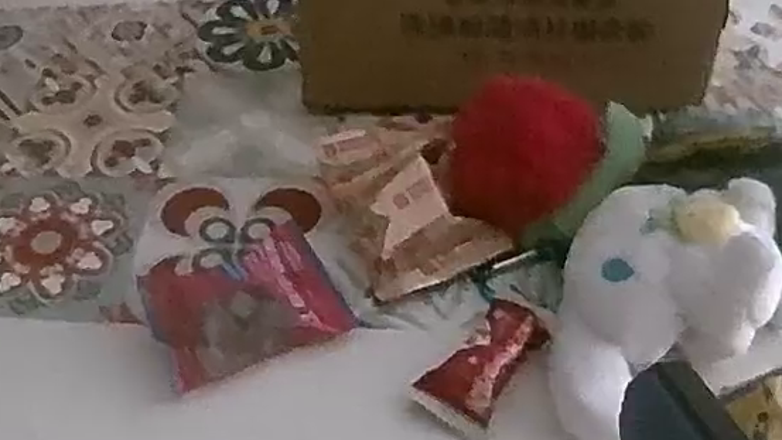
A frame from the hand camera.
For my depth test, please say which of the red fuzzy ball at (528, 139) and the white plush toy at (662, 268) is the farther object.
I'd go with the red fuzzy ball.
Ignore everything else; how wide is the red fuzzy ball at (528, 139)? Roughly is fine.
I'd estimate 6 centimetres.
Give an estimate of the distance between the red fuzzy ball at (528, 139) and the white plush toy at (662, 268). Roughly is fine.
approx 9 centimetres
